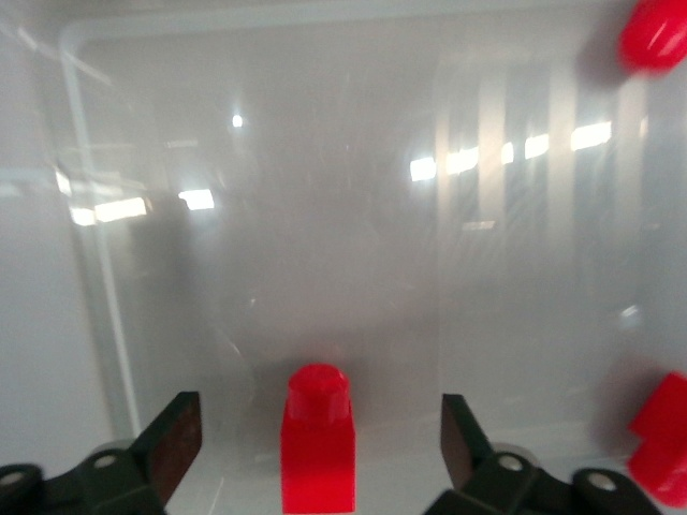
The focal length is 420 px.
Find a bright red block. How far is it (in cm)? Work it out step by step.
Pixel: (318, 438)
Edge pixels: (280, 438), (355, 438)
Size in pixels = 355 - 280 = 75 px
Physical size ~ 3.1 cm
Depth = focal length * physical size / size in pixels = 420 * 3.1 / 75 = 17.4 cm
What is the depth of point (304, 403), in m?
0.173
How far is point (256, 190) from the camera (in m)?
0.190
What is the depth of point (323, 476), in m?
0.168
